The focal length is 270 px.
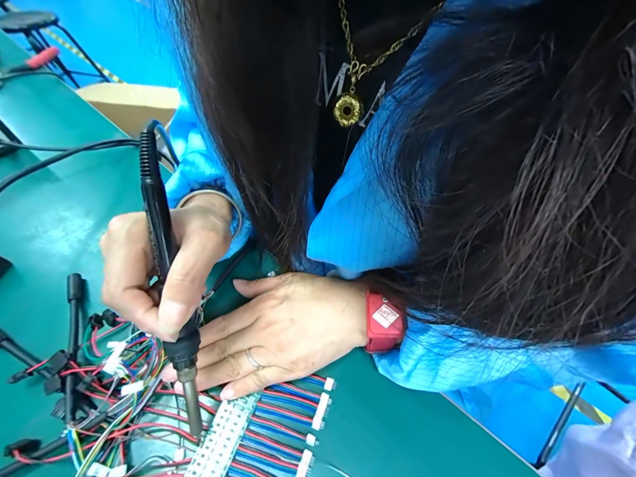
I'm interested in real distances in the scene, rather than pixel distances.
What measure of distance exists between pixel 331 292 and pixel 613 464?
0.576 meters

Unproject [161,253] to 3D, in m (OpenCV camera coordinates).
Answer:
(-0.097, 0.009, 0.167)

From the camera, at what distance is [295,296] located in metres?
0.230

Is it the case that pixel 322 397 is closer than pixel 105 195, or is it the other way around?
pixel 322 397

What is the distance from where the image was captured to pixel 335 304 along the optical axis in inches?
8.88

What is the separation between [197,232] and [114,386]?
14.7 centimetres

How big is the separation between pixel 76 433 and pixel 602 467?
2.316 ft

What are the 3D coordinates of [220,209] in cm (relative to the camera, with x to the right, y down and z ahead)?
(-8.5, -2.6, 23.5)

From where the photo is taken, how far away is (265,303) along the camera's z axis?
230mm

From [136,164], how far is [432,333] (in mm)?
444

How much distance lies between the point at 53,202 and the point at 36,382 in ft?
0.763

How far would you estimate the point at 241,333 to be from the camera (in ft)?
0.735

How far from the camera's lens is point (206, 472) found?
0.185m

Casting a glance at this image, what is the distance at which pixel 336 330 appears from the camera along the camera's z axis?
218 millimetres

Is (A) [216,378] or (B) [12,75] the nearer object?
(A) [216,378]

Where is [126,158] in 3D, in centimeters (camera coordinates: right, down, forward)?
(-28.4, -11.9, 40.0)

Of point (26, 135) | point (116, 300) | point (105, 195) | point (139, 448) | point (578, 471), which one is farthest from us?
point (26, 135)

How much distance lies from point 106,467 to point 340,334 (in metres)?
0.186

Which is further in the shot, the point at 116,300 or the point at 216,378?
the point at 216,378

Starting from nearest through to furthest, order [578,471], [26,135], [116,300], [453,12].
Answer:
[453,12] < [116,300] < [578,471] < [26,135]

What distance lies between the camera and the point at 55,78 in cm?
55.2

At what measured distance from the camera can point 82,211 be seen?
34.2 centimetres

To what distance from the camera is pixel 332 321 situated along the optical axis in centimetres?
22.0
